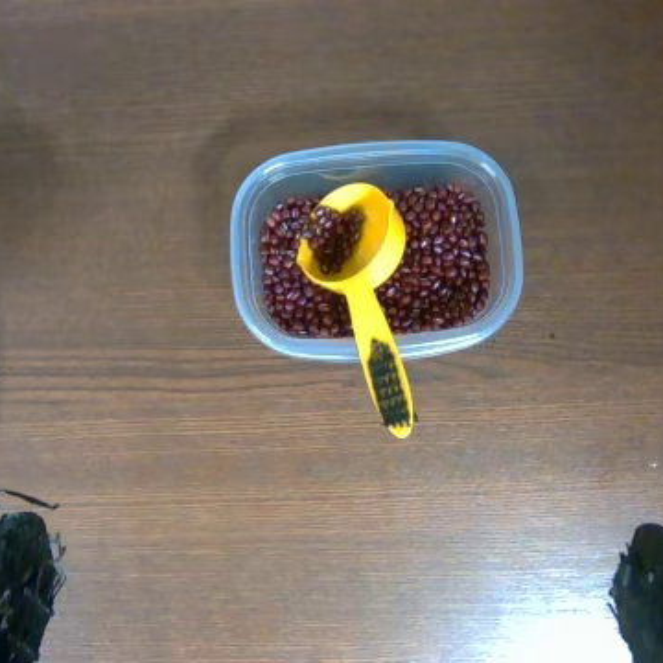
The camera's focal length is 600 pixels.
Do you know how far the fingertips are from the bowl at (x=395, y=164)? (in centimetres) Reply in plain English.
Distance is 28.5 cm.
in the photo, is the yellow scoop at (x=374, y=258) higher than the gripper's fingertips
Yes.
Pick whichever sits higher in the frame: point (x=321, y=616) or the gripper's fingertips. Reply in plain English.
In the frame, the gripper's fingertips appear higher than point (x=321, y=616).
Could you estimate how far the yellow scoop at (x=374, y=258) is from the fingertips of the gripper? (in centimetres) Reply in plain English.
Roughly 24.8 cm.
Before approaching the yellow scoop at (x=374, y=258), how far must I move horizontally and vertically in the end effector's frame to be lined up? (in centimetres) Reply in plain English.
Move 1.6 cm right and 3.0 cm down.
